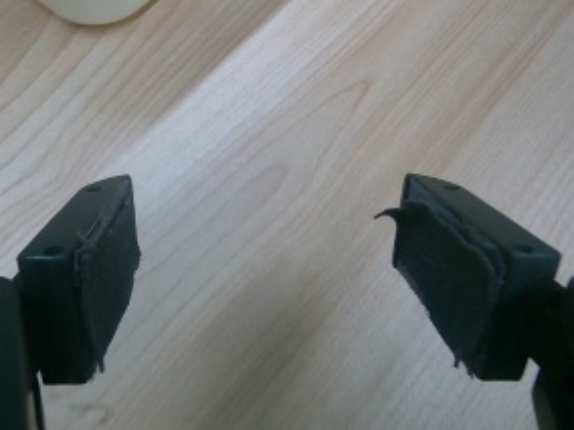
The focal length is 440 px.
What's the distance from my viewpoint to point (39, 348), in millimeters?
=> 70
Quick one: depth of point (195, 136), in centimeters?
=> 15.7
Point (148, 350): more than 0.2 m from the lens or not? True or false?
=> false
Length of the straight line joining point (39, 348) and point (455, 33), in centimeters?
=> 18.3
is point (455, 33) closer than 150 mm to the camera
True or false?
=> false
